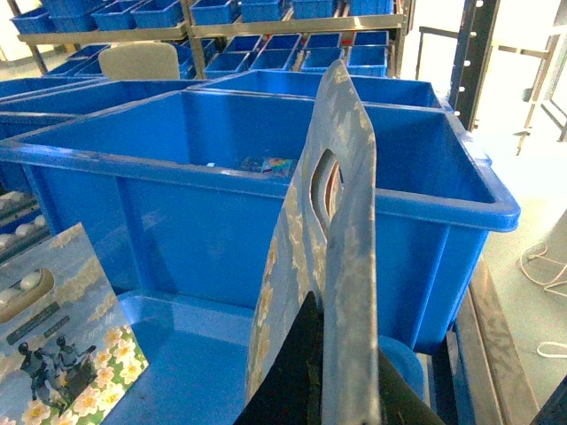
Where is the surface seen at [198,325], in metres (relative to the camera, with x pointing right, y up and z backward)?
(-0.094, -0.110, -0.370)

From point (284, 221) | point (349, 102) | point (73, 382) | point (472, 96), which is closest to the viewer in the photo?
point (349, 102)

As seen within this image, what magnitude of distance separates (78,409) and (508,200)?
14.37 inches

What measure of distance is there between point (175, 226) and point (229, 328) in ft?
0.385

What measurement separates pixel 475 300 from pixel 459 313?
0.054 metres

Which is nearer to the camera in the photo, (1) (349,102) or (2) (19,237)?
(1) (349,102)

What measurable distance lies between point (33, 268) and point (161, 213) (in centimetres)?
11.3

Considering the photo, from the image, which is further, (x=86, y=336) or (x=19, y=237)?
(x=19, y=237)

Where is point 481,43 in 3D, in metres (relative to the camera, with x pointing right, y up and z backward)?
(0.329, 0.303, -0.605)

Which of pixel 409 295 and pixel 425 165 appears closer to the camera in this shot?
pixel 409 295

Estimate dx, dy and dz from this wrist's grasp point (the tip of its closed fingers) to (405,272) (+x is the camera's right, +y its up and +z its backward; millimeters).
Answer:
(87, -20, -193)

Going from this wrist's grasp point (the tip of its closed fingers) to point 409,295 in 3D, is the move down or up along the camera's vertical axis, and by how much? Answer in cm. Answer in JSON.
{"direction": "down", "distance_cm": 4.2}

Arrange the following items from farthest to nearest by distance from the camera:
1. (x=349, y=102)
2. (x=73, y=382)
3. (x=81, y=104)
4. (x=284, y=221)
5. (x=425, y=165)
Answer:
(x=81, y=104) → (x=425, y=165) → (x=73, y=382) → (x=284, y=221) → (x=349, y=102)

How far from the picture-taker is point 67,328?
0.873ft

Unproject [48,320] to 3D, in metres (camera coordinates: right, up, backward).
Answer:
(-0.172, -0.071, -0.252)

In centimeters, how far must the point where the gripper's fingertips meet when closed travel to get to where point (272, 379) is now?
3.8

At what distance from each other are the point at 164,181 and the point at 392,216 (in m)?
0.190

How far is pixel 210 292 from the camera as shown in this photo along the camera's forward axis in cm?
36.9

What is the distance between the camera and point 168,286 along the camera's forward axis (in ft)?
1.253

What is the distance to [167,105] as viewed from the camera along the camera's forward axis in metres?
0.615

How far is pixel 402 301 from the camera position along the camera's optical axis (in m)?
0.311

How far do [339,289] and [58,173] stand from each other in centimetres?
36.4

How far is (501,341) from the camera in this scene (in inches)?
14.00

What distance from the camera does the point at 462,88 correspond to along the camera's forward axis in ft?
2.192

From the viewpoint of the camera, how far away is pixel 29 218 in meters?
0.700

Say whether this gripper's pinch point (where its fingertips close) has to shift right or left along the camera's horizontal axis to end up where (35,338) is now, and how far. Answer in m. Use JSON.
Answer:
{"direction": "left", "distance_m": 0.184}

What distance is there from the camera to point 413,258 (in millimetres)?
285
